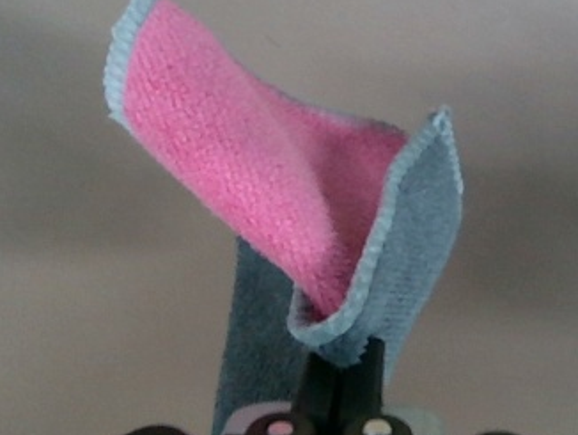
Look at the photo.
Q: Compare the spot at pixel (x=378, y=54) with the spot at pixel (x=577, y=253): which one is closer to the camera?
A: The spot at pixel (x=378, y=54), it seems.
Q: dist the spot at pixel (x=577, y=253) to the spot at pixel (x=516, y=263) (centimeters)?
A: Looks like 5.1 cm.
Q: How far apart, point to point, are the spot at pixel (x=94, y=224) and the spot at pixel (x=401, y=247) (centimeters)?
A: Approximately 34.4 cm.
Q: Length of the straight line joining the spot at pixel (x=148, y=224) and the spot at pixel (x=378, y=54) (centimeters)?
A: Around 18.5 cm.
